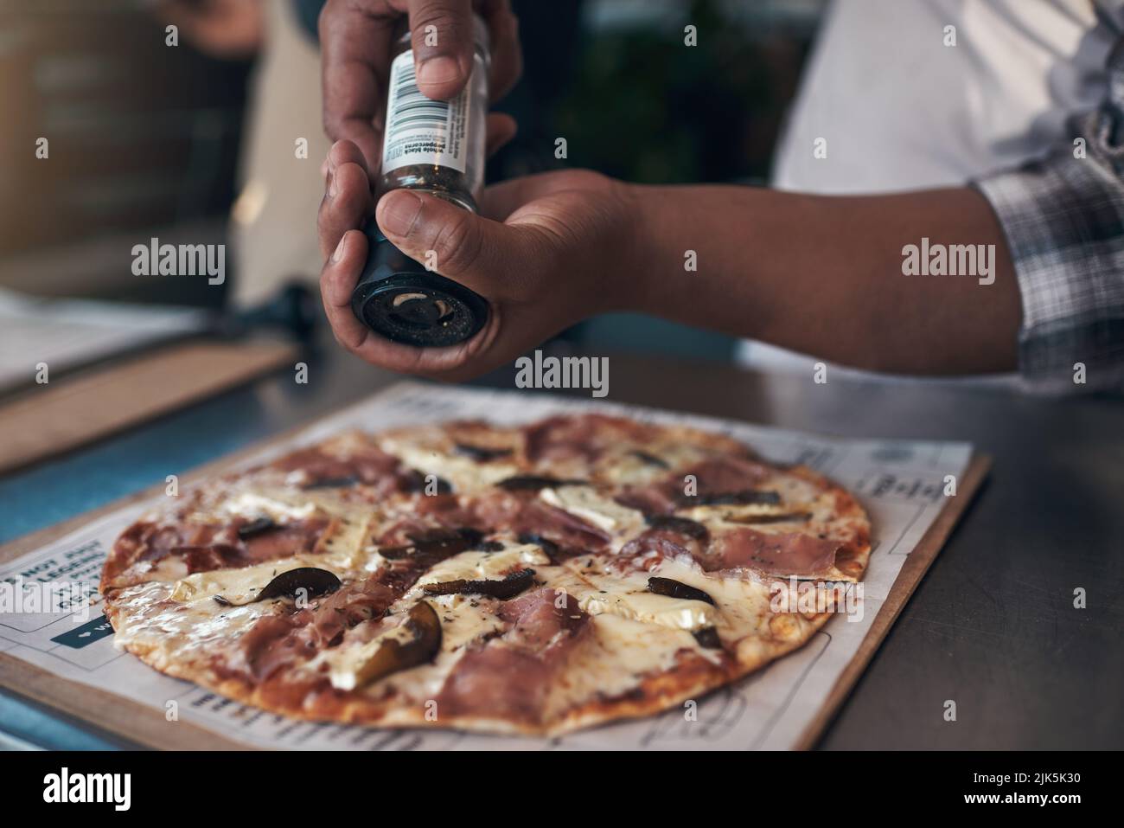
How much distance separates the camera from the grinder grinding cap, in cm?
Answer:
Roughly 56.1 cm from the viewpoint.
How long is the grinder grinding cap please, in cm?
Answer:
Somewhere around 4.8 cm.
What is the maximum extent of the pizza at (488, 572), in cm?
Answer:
close to 29.3 cm
